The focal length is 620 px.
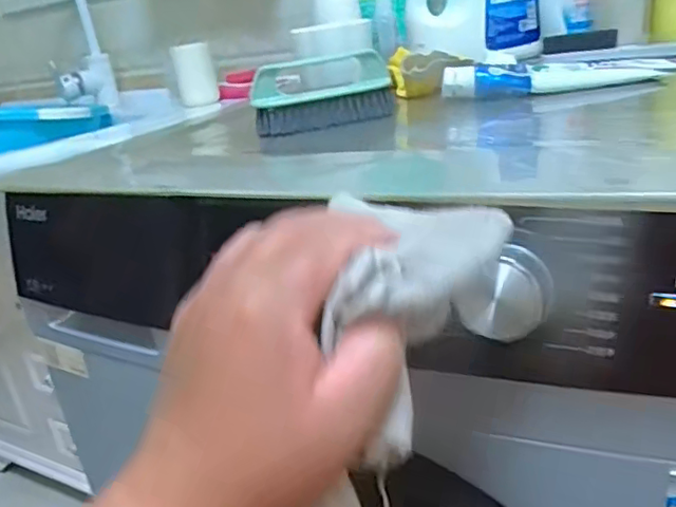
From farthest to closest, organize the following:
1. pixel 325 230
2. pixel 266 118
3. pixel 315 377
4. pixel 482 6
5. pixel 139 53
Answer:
pixel 139 53, pixel 482 6, pixel 266 118, pixel 325 230, pixel 315 377

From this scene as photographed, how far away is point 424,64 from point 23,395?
1219 millimetres

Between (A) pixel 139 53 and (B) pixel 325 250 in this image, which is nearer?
(B) pixel 325 250

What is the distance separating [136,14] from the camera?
4.419ft

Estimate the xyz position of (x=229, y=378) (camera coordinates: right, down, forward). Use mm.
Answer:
(-39, 45, 221)

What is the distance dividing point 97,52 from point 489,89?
97.0cm

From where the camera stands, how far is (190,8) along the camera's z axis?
1135mm

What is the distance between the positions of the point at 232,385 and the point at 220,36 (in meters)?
1.047

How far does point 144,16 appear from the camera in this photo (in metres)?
1.357

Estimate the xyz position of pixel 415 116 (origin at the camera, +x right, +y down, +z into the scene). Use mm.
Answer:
(85, -150, 677)

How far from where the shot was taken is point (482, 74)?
592 mm

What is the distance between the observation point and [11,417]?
1.556 metres

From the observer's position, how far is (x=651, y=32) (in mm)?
760

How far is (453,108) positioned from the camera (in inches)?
24.18

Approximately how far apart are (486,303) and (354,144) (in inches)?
12.50

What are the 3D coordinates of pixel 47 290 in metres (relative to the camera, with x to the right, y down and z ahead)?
(-0.248, 0.032, 0.529)

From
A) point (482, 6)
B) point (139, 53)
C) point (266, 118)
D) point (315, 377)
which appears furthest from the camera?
point (139, 53)

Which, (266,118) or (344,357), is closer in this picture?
(344,357)

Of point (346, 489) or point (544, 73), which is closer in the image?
point (346, 489)

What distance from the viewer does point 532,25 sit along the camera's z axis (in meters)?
0.816

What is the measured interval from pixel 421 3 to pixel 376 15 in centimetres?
6.4

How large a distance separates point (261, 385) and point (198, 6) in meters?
1.064

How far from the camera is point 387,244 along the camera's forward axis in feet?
0.811
